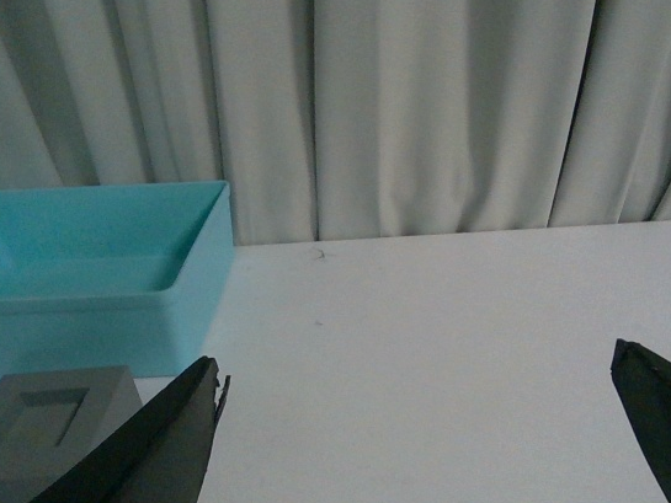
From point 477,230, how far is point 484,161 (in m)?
0.10

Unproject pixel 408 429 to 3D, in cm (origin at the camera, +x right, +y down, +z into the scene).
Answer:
(6.0, 14.6, 39.8)

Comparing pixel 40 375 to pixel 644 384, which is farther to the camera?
pixel 40 375

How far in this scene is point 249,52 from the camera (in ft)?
1.72

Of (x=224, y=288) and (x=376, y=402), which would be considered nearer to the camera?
(x=376, y=402)

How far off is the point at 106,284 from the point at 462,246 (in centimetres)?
44.3

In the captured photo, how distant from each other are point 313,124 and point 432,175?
162 mm

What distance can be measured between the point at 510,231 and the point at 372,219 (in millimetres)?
195

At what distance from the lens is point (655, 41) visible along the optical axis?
0.53 m

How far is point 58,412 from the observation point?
0.34 m

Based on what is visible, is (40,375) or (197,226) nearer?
(40,375)

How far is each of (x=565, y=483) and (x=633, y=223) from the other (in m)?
0.46

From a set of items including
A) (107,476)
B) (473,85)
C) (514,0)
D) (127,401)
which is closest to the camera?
(107,476)

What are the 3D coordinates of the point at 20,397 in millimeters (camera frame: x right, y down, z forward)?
(-220, 103, 350)

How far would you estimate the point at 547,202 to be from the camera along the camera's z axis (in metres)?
0.64

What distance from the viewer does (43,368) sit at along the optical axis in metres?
0.45

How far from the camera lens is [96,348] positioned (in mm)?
438

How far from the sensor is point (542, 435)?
38.5cm

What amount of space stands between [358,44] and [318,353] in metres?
0.32

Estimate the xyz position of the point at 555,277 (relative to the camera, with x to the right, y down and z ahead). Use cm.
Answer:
(26.2, 3.1, 57.2)

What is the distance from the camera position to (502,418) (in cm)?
40.3

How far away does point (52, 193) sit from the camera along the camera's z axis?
595mm

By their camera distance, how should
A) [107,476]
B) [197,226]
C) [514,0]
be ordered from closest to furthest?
[107,476]
[514,0]
[197,226]
